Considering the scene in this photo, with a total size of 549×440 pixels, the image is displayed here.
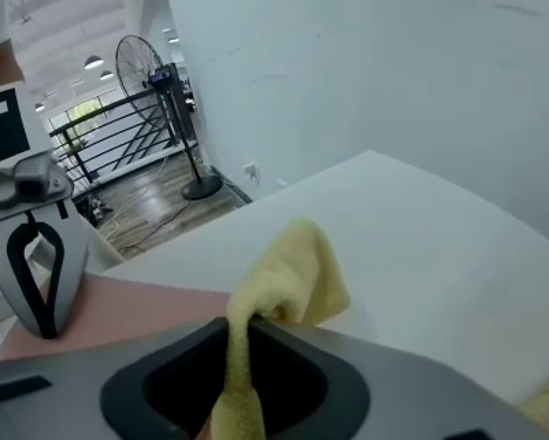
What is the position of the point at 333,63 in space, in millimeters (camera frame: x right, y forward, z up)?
(179, 498, 429)

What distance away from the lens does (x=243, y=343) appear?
97 mm

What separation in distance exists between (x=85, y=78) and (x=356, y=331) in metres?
4.16

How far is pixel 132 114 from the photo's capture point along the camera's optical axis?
2.37 metres

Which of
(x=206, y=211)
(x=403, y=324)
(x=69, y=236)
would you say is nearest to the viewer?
(x=69, y=236)

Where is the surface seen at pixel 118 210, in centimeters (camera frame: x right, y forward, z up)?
(-185.7, 204.6, 11.2)

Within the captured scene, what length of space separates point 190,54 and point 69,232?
1914 millimetres

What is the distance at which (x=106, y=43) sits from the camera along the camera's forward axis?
183.6cm

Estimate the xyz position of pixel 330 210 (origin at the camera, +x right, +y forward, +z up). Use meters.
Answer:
(0.080, 0.295, 0.013)

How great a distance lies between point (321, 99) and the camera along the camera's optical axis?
60.2 cm

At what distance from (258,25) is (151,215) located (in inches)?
73.75

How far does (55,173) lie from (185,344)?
0.18 m

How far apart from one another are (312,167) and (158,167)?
2901 mm

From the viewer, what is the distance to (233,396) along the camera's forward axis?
0.09 metres

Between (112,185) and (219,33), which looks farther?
(112,185)

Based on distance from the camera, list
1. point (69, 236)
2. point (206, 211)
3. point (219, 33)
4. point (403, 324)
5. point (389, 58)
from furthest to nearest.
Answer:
1. point (206, 211)
2. point (219, 33)
3. point (389, 58)
4. point (403, 324)
5. point (69, 236)

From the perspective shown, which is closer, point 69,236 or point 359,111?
point 69,236

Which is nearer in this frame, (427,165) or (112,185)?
(427,165)

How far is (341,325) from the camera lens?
171 mm

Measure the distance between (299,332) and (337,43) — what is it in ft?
2.14

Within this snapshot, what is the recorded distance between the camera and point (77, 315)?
11.8 cm

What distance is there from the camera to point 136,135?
102.11 inches

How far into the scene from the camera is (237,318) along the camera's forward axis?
100 mm
